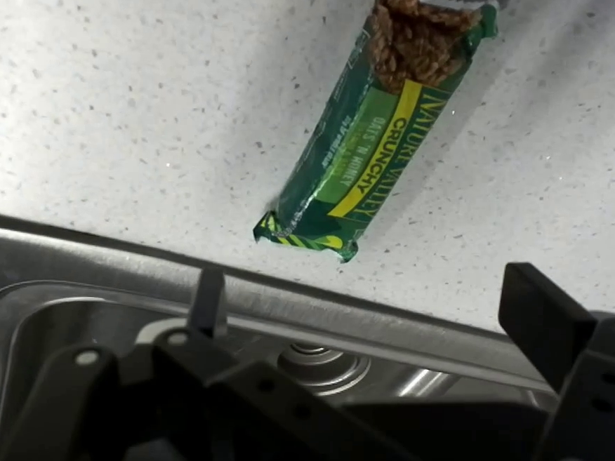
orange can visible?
nope
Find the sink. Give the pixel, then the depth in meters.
93,266, 0.257 m
